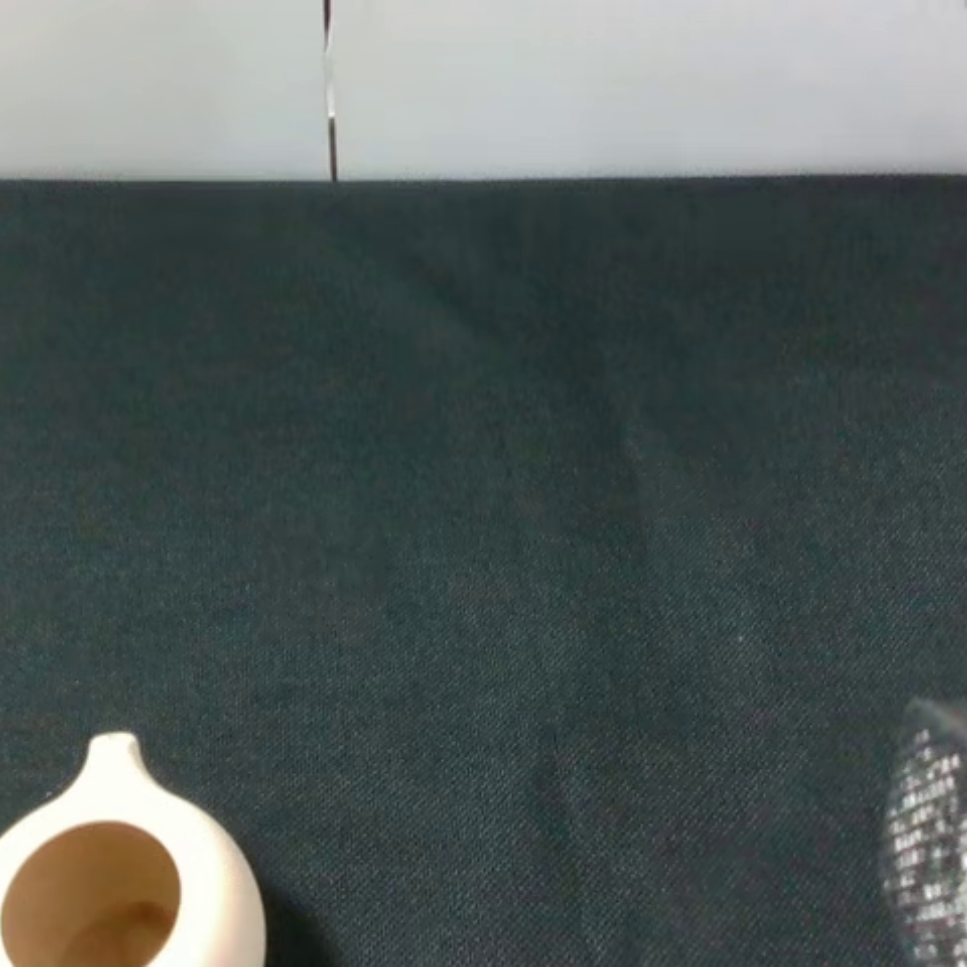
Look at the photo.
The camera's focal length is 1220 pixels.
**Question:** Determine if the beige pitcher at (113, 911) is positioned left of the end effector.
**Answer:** yes

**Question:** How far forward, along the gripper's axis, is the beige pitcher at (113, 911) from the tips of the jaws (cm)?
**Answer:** 19.0 cm

